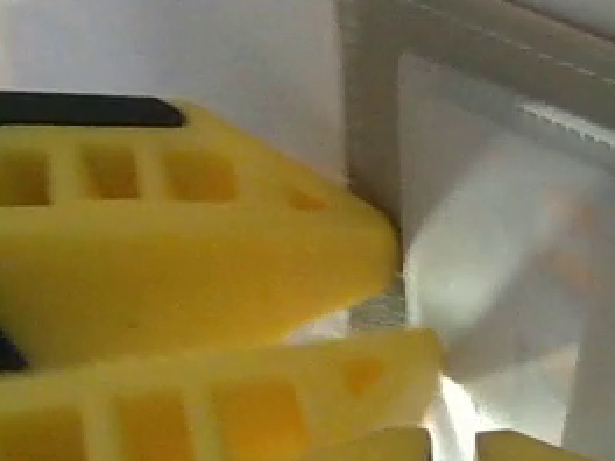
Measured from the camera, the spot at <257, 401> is 11.4 cm away.
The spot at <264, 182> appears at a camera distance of 13.4 cm.
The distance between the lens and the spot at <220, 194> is 13.9 cm.
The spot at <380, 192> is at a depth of 13.9 cm.
